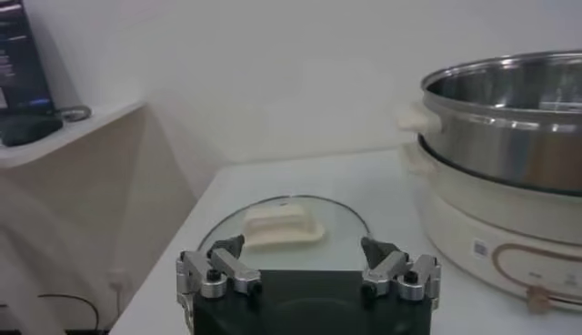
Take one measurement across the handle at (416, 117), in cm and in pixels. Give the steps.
Physical size ≈ 4.7 cm
Edges: (396, 117), (439, 117)
Apparent size = 439 - 396 = 43 px
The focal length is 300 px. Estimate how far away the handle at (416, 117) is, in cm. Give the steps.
Depth = focal length × physical size / apparent size = 300 × 4.7 / 43 = 32.8 cm
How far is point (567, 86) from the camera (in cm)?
40.2
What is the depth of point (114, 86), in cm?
75.4
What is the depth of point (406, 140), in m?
0.728
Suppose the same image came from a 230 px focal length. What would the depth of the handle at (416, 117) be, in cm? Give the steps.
Depth = focal length × physical size / apparent size = 230 × 4.7 / 43 = 25.1 cm
